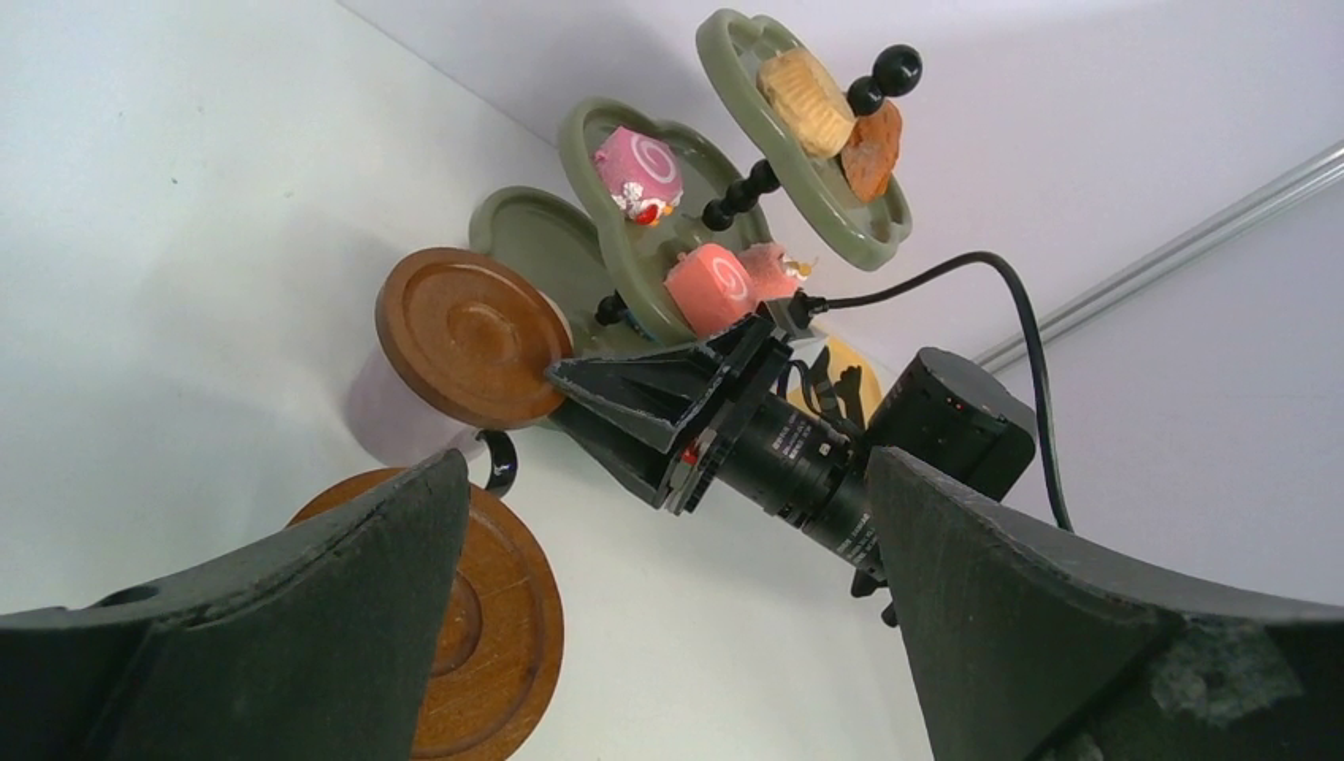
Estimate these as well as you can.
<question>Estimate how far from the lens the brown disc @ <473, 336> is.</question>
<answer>0.354 m</answer>
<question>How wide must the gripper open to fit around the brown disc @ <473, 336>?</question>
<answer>0.094 m</answer>
